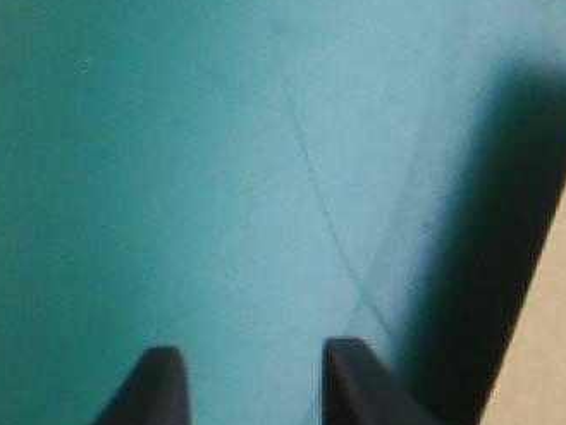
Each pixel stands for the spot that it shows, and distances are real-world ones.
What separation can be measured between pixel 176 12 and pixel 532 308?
16.8 centimetres

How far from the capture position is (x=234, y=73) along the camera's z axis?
0.33 metres

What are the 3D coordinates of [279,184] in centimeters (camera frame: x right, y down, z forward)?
(-0.1, -1.1, 32.8)

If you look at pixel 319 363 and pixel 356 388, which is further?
pixel 319 363

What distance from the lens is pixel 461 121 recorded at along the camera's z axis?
0.35 m

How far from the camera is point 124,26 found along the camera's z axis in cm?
31.9

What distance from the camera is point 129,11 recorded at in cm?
32.0

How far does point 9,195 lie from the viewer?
303 mm

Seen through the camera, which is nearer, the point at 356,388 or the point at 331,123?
the point at 356,388

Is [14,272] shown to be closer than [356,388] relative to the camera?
No

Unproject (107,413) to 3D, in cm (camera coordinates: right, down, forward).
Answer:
(-2.0, 2.3, 9.7)

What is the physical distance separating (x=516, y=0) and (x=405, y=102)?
0.223 ft

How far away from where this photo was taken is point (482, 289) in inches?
13.48

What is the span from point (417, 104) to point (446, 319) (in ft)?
0.28

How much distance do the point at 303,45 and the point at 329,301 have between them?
10.1 cm

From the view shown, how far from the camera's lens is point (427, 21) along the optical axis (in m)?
0.35

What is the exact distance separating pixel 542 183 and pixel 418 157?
0.05 m

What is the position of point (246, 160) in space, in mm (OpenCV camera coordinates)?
(-14, -20, 326)

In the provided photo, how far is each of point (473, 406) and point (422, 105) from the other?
0.394 feet

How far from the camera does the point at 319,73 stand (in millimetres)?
336

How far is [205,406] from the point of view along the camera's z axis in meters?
0.32
